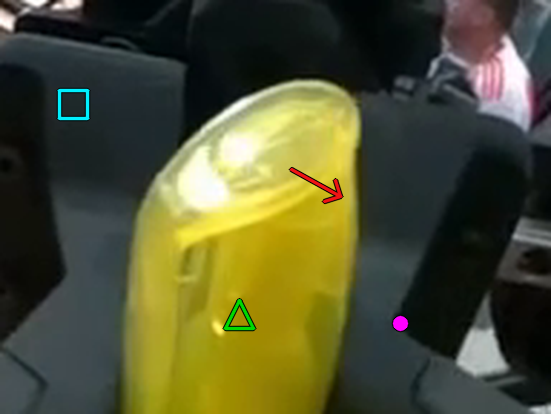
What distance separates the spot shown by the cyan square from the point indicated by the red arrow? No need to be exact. 3in
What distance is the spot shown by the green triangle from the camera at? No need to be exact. 3in
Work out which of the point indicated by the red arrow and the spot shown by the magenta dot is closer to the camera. the point indicated by the red arrow
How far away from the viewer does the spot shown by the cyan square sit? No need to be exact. 5in
